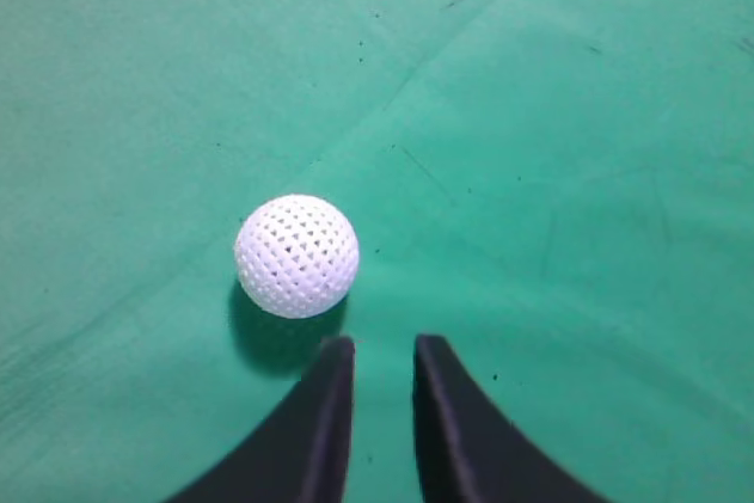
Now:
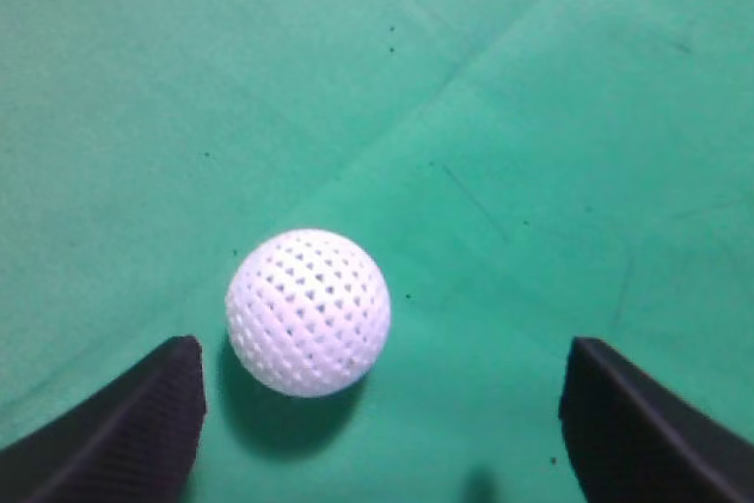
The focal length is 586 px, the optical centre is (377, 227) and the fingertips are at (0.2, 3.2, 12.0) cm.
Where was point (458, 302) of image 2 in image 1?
[416, 253]
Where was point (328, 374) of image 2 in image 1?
[309, 295]
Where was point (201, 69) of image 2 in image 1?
[213, 80]
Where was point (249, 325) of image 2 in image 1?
[251, 261]
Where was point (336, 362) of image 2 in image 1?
[315, 286]
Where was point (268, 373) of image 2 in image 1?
[265, 295]
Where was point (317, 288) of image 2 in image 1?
[301, 232]
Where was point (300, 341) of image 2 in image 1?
[289, 270]
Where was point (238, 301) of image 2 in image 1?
[243, 245]
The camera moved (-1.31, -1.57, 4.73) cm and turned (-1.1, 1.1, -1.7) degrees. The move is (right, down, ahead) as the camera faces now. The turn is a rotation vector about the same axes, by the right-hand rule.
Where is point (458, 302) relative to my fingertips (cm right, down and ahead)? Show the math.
Same point in image 1: (416, 253)
Lens distortion: small
Corrected for the turn = (416, 253) rotated by (1.1, -1.1, 1.7) degrees = (404, 243)
Shift in y = 243 - 302 = -59 px
Pixels from centre = 243 - 227 = 16 px
Depth = (focal length * move down - pixels from centre * move ahead) / shift = (586 * (-1.57) - 16 * 4.73) / (-59) = (-920.02 - 75.68) / (-59) = -995.7 / (-59) = 16.9 cm
Right of the camera = (x - centre x) * depth / focal length = (458 - 377) * 16.9 / 586 = 2.3 cm
Down from the camera = (y - centre y) * depth / focal length = (302 - 227) * 16.9 / 586 = 2.2 cm
From the fingertips = (right, down, depth) - fingertips = (2.3, 2.2, 16.9) - (0.2, 3.2, 12.0) = (2.1, -1.0, 4.9) cm
Between the fingers? no
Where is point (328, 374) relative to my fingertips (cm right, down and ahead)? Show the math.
Same point in image 1: (309, 295)
Lens distortion: small
Corrected for the turn = (309, 295) rotated by (1.1, -1.1, 1.7) degrees = (296, 282)
Shift in y = 282 - 374 = -92 px
Pixels from centre = 282 - 227 = 55 px
Depth = (focal length * move down - pixels from centre * move ahead) / shift = (586 * (-1.57) - 55 * 4.73) / (-92) = (-920.02 - 260.15) / (-92) = -1180.17 / (-92) = 12.8 cm
Right of the camera = (x - centre x) * depth / focal length = (328 - 377) * 12.8 / 586 = -1.1 cm
Down from the camera = (y - centre y) * depth / focal length = (374 - 227) * 12.8 / 586 = 3.2 cm
From the fingertips = (right, down, depth) - fingertips = (-1.1, 3.2, 12.8) - (0.2, 3.2, 12.0) = (-1.3, 0.0, 0.8) cm
Between the fingers? maybe
